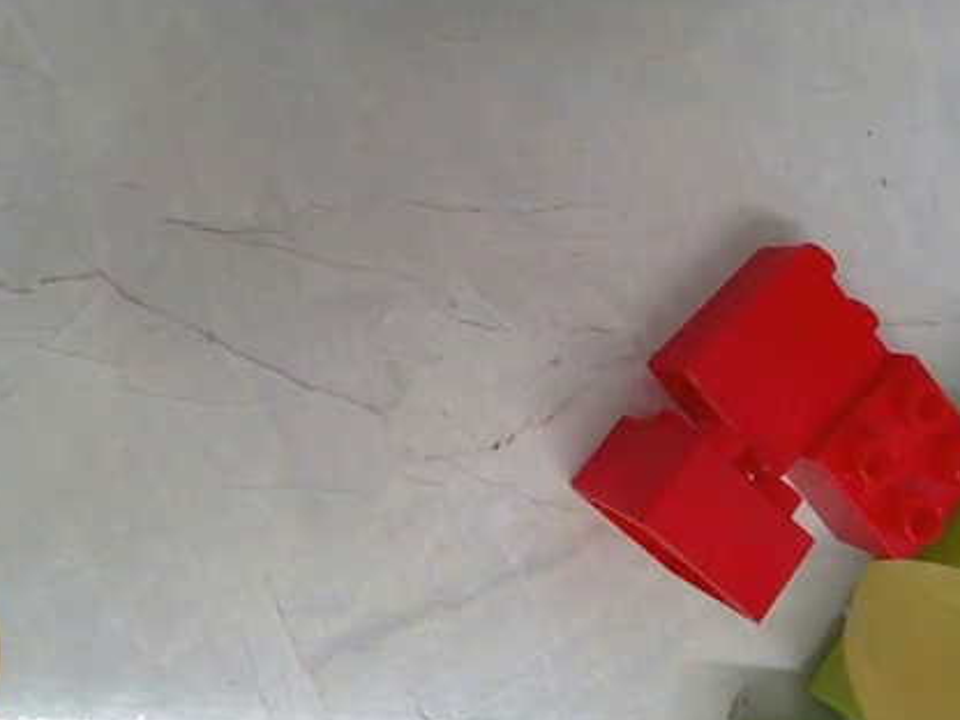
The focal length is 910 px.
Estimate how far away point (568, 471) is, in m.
0.188
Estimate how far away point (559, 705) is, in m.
0.187
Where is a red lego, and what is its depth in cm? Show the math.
Location: (663, 476)
Edges: (612, 431), (790, 573)
Apparent span = √((790 - 612)² + (573 - 431)²) = 228 px
Real span ≈ 4.2 cm
Distance from the camera = focal length · real span / apparent span = 910 · 4.2 / 228 = 16.8 cm
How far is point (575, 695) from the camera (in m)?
0.188
